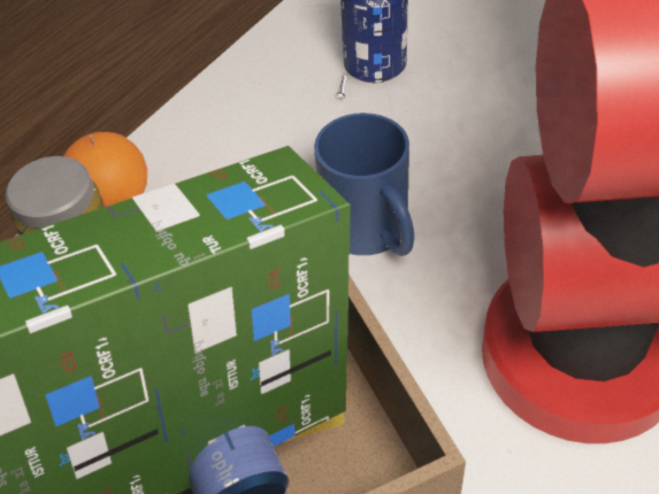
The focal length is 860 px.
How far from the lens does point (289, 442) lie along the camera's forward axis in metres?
0.576

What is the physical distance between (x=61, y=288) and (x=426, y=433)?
0.234m

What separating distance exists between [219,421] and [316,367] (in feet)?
0.210

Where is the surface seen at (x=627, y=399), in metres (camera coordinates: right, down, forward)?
(0.188, 0.096, 0.549)

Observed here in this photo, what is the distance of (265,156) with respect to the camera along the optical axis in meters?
0.470

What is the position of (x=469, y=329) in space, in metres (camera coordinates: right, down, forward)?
(0.102, 0.060, 0.631)

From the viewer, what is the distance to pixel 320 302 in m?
0.471

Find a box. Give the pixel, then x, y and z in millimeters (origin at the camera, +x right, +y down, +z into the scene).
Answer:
[132,340], at (-94, 45, 411)

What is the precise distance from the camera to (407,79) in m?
0.814

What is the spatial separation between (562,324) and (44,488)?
0.958 ft

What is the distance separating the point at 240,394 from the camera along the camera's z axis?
0.479m

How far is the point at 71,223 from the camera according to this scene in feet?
1.397

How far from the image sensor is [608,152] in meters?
0.359

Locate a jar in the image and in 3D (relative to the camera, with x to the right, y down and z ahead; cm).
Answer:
(374, 24), at (3.9, -19.5, 75.6)

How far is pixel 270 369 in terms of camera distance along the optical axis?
1.576 feet

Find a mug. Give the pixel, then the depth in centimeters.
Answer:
(370, 194), 62.7 centimeters
